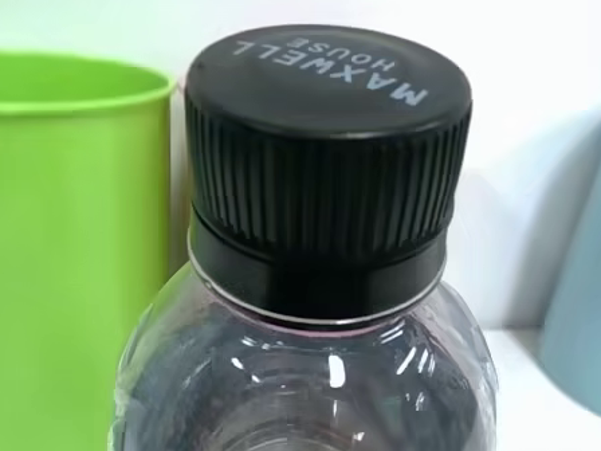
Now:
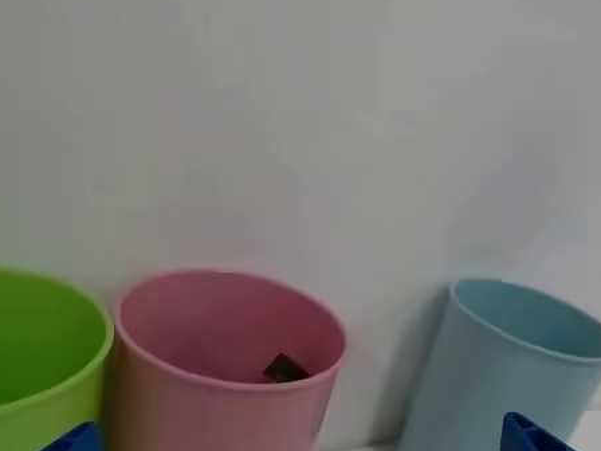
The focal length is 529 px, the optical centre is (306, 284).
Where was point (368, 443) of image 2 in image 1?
[504, 325]
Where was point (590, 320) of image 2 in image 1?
out of view
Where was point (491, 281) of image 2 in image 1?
out of view
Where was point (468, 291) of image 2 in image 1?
out of view
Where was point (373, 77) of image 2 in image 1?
out of view
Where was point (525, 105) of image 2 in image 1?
out of view
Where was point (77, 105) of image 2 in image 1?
out of view
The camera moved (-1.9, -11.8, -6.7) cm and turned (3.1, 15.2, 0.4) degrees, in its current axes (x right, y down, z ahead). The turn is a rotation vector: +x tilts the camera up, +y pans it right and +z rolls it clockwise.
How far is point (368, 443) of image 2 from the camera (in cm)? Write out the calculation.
Match in image 1: (504, 325)
Lens distortion: small
Corrected for the turn = (504, 325) rotated by (-3.1, -15.2, -0.4) degrees = (356, 350)
Parallax in y = 350 − 443 = -93 px
Pixels from centre = 350 − 284 = 66 px
Depth = (focal length × move down − pixels from centre × move ahead) ÷ parallax = (529 × (-11.8) − 66 × (-6.7)) ÷ (-93) = (-6242.2 − (-442.2)) ÷ (-93) = -5800 ÷ (-93) = 62.4 cm
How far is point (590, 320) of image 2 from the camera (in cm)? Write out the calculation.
Match in image 1: out of view, so can't triangulate
Depth by eye ≈ 53.5 cm
